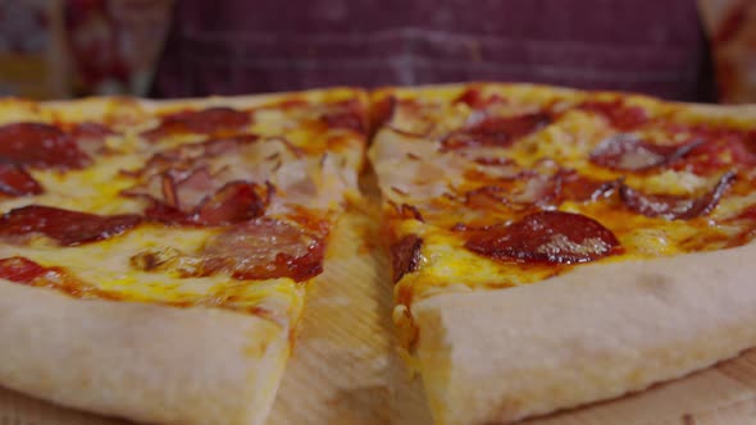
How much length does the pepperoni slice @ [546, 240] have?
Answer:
4.7 cm.
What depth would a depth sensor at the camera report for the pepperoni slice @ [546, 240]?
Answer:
34.2 cm.
